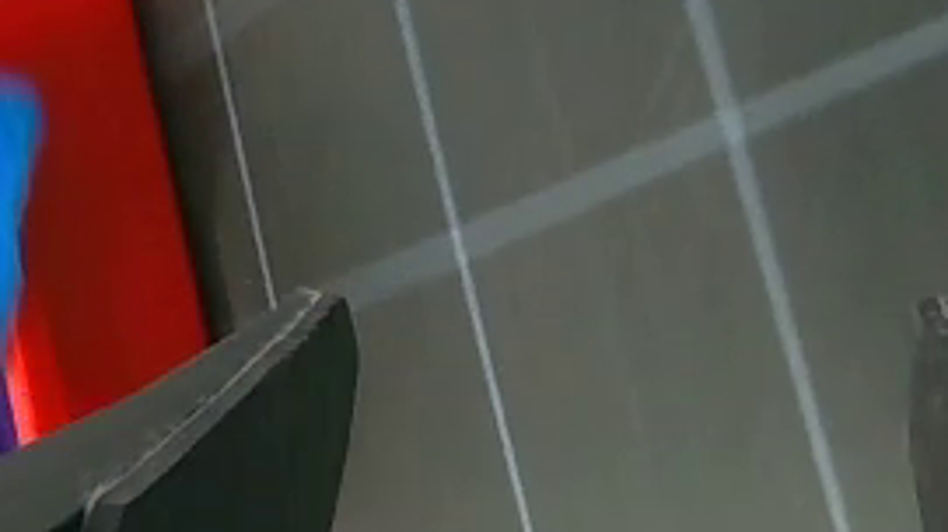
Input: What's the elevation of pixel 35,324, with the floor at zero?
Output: About 0.071 m
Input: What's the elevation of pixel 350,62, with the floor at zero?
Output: About 0.000 m
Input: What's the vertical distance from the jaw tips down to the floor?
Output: About 0.148 m
